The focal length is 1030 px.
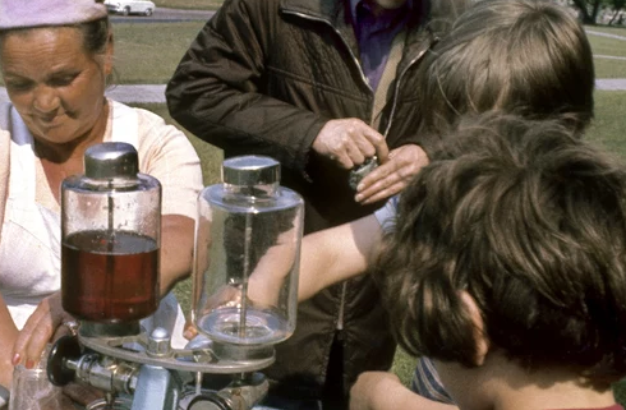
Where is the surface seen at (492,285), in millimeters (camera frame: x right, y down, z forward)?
(191, 86, 1120)

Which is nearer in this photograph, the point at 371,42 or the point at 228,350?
the point at 228,350

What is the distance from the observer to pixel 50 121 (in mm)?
2056

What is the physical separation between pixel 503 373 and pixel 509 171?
225 millimetres

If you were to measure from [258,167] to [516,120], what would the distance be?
1.09 ft

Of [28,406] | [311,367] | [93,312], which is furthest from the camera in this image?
[311,367]

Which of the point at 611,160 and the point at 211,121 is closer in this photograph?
the point at 611,160

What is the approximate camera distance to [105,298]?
1107 mm

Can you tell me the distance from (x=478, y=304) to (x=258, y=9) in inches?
64.7

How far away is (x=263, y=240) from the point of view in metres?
1.18

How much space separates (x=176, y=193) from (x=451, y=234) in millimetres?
1126

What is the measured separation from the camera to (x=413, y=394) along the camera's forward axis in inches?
66.6

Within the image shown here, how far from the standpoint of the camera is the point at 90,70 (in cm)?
208

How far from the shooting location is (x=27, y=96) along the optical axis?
6.61 ft

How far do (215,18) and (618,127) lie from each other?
38.6ft

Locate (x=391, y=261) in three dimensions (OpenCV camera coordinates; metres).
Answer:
(0.09, 0.07, 1.21)

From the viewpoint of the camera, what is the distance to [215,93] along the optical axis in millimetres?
2660

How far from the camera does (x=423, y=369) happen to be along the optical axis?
71.4 inches

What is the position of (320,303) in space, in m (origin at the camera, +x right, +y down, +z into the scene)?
(0.02, 0.23, 2.47)

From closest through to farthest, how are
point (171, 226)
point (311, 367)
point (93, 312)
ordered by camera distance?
point (93, 312) → point (171, 226) → point (311, 367)

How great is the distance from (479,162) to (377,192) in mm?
825

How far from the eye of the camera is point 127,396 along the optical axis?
4.18 feet

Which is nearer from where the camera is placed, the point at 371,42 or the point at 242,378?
the point at 242,378
